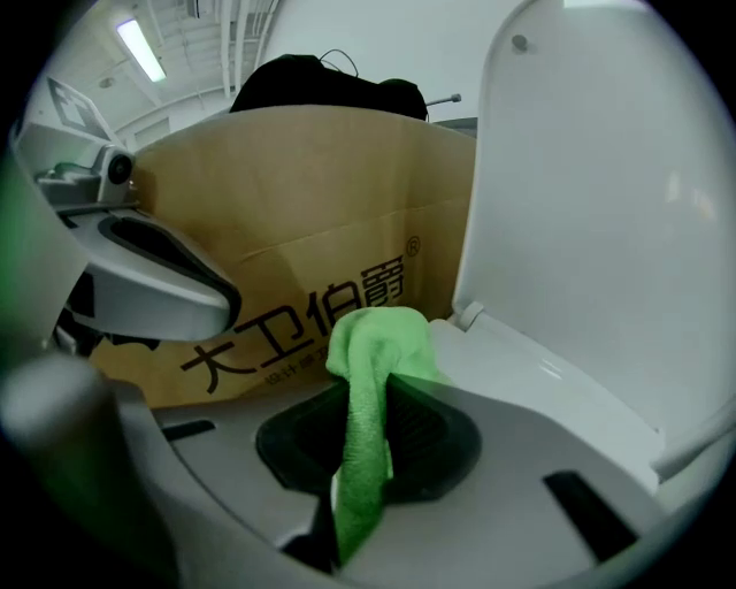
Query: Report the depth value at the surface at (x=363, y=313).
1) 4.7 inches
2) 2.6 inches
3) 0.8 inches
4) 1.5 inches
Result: 1
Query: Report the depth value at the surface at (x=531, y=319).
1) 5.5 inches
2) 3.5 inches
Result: 1
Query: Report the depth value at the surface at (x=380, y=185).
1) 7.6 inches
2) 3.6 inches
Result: 1
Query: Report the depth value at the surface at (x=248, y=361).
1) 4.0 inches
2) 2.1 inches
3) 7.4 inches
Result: 3
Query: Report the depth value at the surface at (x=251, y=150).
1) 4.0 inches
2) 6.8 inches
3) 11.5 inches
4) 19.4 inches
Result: 1
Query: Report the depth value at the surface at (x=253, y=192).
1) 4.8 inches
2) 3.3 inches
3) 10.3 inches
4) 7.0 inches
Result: 1
